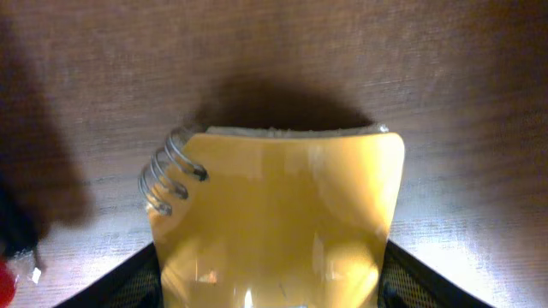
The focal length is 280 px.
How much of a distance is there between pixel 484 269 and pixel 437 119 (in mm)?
63

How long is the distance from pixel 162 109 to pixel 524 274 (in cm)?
14.6

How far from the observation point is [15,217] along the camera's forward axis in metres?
0.097

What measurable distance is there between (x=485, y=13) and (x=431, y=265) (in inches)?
3.44

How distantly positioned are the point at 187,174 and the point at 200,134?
0.011m

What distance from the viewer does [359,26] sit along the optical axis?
83 millimetres

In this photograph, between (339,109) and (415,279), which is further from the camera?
(339,109)

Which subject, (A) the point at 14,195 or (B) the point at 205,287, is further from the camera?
(A) the point at 14,195

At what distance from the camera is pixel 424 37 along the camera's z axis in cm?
8.3

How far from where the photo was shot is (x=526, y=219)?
3.91 inches

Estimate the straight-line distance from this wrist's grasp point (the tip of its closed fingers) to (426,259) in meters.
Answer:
0.060

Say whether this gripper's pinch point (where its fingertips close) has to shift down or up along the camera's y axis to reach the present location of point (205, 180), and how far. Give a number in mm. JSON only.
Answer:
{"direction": "up", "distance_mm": 27}

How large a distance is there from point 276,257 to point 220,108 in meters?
0.048

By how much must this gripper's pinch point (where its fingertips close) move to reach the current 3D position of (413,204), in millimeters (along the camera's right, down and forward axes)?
(50, -16, 3)

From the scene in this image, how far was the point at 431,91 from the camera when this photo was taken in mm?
88

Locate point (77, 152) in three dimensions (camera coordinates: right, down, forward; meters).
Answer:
(-0.067, -0.001, 0.094)

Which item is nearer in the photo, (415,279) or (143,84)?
(415,279)

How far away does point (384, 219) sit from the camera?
77 millimetres

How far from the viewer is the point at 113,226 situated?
101 millimetres

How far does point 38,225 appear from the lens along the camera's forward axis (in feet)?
0.331

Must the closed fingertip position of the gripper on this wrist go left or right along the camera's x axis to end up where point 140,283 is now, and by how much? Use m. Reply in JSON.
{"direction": "left", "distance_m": 0.034}

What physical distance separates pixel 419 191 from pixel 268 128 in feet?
0.188

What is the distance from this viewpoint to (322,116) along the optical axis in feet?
0.294

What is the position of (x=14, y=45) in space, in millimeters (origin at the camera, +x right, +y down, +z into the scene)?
(-80, -33, 84)

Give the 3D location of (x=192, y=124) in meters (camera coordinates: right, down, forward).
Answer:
(-0.027, -0.010, 0.090)
